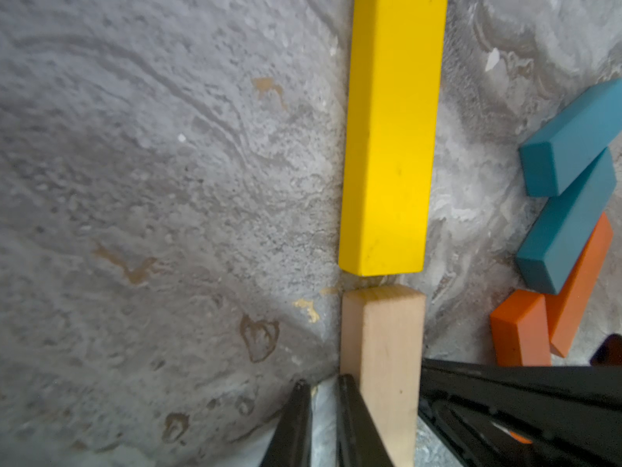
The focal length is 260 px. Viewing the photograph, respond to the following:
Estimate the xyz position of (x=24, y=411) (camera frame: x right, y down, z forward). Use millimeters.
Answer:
(-68, 40, 65)

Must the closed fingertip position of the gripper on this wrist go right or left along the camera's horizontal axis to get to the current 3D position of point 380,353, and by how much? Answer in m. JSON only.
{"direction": "right", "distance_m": 0.019}

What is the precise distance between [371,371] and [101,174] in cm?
9.4

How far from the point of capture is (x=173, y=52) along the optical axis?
7.0cm

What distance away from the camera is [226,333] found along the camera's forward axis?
0.082 meters

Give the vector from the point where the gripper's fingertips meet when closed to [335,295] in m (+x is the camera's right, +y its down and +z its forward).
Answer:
(0.004, -0.031, 0.002)

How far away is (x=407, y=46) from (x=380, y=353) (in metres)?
0.093

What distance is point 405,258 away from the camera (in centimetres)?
8.8

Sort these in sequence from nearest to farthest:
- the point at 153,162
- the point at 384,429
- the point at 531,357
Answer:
the point at 153,162 → the point at 384,429 → the point at 531,357

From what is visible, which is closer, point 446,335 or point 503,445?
point 503,445

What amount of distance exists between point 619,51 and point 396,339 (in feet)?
0.819

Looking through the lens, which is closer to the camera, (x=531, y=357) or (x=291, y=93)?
(x=291, y=93)

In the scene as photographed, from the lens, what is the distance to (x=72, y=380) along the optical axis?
6.8cm

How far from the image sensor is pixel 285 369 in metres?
0.091

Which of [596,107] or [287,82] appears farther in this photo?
[596,107]

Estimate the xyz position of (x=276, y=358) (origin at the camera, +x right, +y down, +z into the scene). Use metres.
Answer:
(-0.011, 0.040, 0.089)

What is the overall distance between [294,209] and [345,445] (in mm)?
65

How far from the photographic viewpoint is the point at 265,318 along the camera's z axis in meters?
0.086

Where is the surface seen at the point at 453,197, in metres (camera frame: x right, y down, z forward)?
(0.067, -0.015, 0.118)

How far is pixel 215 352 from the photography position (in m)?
0.081

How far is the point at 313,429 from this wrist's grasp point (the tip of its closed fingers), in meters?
0.018

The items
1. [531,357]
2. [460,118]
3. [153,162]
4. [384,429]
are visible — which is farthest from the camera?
[531,357]

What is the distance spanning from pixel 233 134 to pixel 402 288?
0.077m

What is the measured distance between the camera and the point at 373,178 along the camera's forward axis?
0.080 m

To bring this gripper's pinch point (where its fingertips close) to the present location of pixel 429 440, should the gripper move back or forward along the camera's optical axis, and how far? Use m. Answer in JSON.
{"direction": "forward", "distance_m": 0.034}

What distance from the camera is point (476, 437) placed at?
9.4 cm

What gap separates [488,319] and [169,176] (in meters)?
0.163
